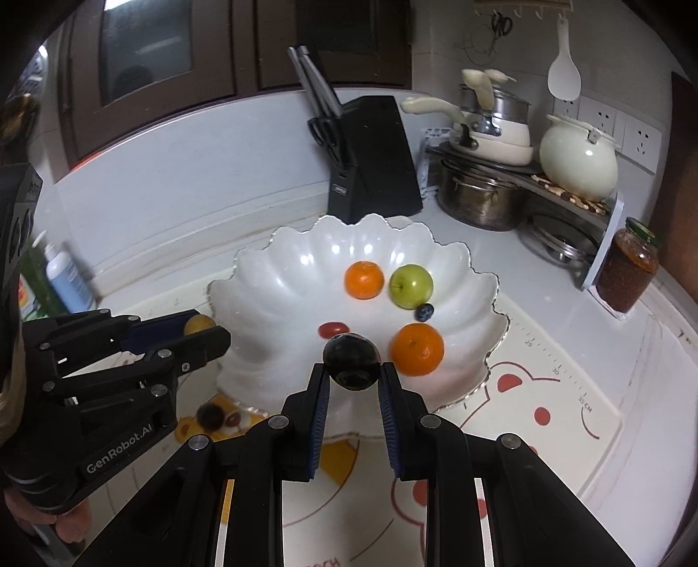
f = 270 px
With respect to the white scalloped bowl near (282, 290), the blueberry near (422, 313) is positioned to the right in the frame.
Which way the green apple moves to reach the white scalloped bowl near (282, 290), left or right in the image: left.
